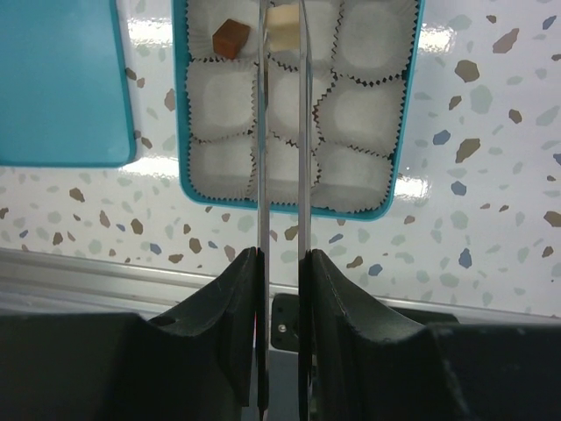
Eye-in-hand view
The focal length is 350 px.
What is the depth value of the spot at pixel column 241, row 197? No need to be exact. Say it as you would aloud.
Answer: thirty-three centimetres
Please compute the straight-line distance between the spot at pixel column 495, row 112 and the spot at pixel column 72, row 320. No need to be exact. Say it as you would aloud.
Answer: thirty-five centimetres
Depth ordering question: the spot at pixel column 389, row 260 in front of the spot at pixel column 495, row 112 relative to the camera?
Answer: no
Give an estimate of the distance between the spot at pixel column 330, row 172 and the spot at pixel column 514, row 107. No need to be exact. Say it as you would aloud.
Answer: seventeen centimetres
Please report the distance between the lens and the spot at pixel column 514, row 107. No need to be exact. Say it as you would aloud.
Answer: twenty-nine centimetres
